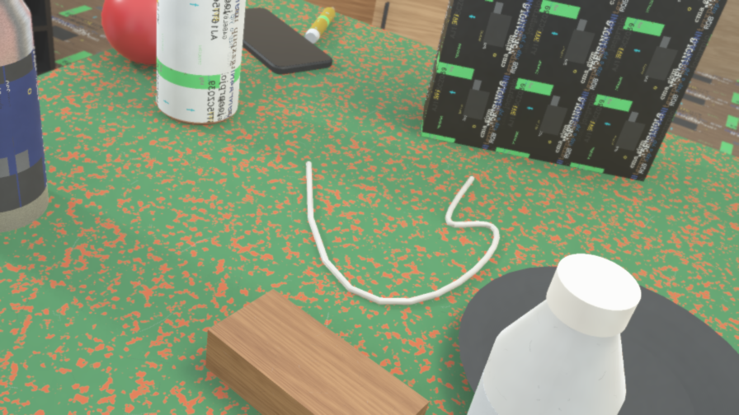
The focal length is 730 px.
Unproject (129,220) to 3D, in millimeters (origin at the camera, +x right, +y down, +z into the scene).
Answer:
(-157, 8, 478)

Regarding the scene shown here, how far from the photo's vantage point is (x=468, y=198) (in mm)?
571

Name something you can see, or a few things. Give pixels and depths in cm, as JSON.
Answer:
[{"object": "marker", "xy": [320, 25], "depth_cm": 77.7}, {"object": "phone", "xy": [280, 44], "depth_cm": 72.9}]

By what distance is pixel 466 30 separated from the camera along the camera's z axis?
58.2cm

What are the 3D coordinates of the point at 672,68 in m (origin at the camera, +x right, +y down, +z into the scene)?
(0.242, -0.111, 0.582)

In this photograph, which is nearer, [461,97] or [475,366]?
[475,366]

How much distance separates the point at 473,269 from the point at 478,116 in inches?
7.09

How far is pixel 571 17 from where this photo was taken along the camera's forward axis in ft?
1.862

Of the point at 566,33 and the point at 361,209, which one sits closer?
the point at 361,209

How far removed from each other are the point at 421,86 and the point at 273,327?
402mm

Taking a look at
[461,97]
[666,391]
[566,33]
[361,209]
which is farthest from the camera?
[461,97]

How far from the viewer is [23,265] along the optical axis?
427 millimetres

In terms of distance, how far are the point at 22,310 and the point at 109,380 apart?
0.071m

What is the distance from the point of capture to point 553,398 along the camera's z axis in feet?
0.862

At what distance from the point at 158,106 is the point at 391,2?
1.243m

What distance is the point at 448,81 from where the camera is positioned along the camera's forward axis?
60.8cm

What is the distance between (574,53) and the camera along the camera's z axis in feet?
1.914

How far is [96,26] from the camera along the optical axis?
271.4 centimetres
